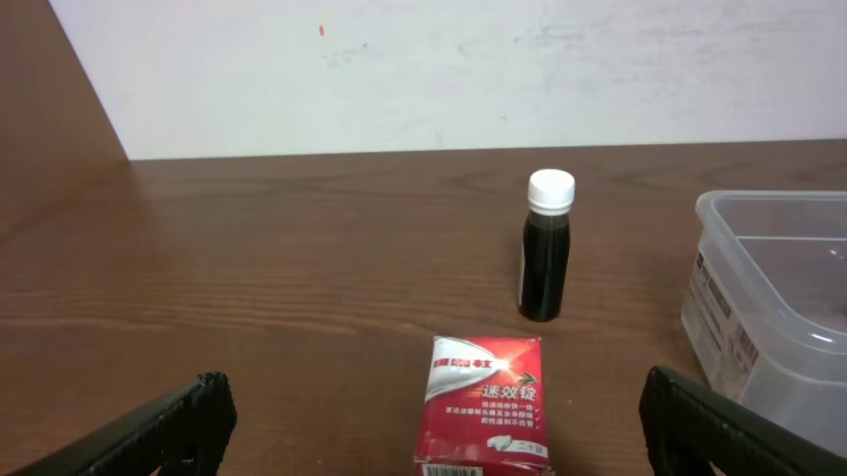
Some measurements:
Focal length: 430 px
Q: Would the white cap seen at [551, 183] survive a crop that discards the left half of the image?
A: yes
Q: Which way should the camera pan to bring the white cap seen at [551, 183] to the middle of the frame: right or left?
A: right
